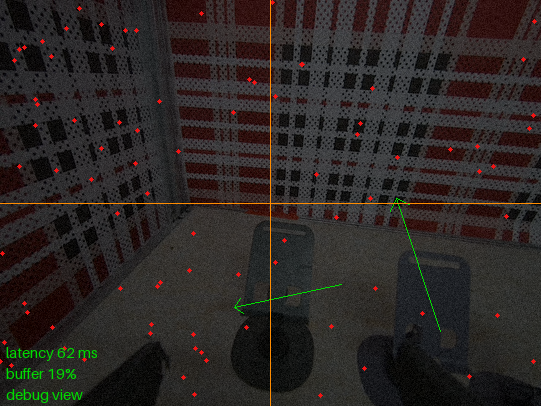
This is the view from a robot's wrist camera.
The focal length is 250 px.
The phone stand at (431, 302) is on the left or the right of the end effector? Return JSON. {"estimate": "right"}
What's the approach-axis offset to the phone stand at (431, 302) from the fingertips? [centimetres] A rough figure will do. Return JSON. {"estimate_cm": 8}
